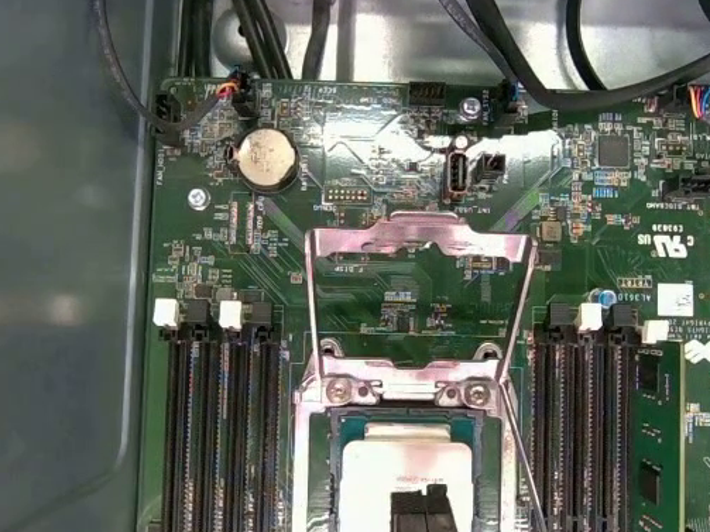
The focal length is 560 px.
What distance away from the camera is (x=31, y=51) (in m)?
0.136

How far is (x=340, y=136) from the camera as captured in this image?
0.201 meters

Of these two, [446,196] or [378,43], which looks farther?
[378,43]

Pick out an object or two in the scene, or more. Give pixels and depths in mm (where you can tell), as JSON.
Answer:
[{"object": "cpu cover", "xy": [414, 233]}, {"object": "module", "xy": [650, 463], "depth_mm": 169}, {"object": "coin battery", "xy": [264, 157], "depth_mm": 194}]

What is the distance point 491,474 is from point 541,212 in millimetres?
92

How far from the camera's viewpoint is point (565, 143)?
0.198 meters

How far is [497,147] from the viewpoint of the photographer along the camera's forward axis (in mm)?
198

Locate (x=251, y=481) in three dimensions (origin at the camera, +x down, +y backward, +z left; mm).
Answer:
(73, -188, 35)

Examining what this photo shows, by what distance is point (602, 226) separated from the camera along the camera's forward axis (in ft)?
0.636

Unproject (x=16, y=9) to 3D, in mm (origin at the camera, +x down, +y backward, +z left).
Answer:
(-57, -130, 75)

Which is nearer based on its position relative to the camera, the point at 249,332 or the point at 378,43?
the point at 249,332

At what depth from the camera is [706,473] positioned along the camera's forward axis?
0.184 m

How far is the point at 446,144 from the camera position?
0.653 feet

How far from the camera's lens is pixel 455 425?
18.3 centimetres

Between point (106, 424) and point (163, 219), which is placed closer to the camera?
point (106, 424)

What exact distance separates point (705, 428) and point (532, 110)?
0.128 m

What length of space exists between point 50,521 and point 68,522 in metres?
0.010

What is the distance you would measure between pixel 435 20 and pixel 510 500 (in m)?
0.179
